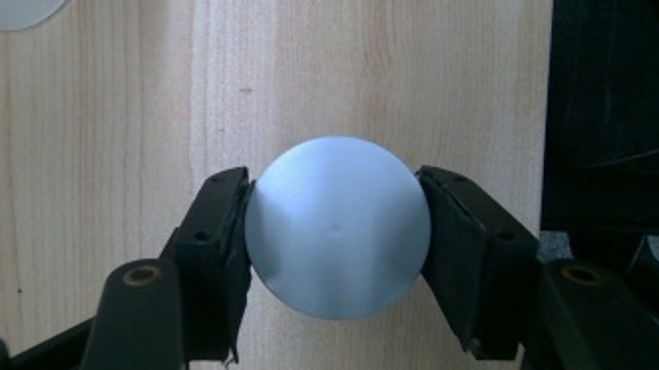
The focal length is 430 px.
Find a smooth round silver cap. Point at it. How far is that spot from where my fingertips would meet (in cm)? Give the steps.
Where the fingertips would meet: at (325, 205), depth ≈ 11.4 cm
Smooth round silver cap: at (337, 217), depth ≈ 7.8 cm
Forward = object depth − fingertip depth = 7.8 − 11.4 = -3.6 cm
Right of the fingertips ≈ -0.1 cm
Down from the fingertips ≈ 0.0 cm
Distance = √(forward² + right² + down²) = √((-3.6)² + (-0.1)² + 0.0²) = 3.6 cm
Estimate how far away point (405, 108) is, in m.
0.14
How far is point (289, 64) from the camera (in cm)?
14.5
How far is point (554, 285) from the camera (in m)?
0.06
